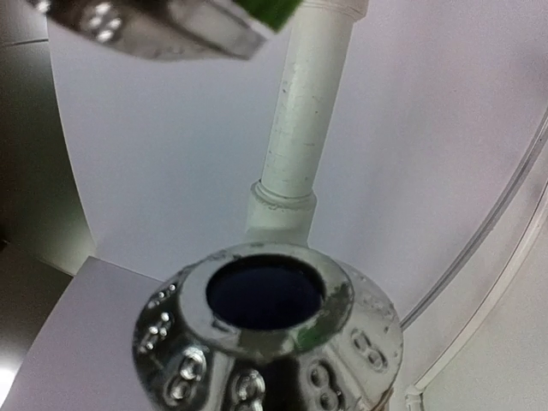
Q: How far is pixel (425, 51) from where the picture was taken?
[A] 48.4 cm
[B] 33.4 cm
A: B
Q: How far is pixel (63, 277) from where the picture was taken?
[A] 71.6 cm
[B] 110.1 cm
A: B
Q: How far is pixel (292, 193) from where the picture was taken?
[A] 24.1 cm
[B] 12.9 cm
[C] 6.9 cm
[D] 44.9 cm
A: B
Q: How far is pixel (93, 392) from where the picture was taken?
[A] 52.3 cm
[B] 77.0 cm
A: A
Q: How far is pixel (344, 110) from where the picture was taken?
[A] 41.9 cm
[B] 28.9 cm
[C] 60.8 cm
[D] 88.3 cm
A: A
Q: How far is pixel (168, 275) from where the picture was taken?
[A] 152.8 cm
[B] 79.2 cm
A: B
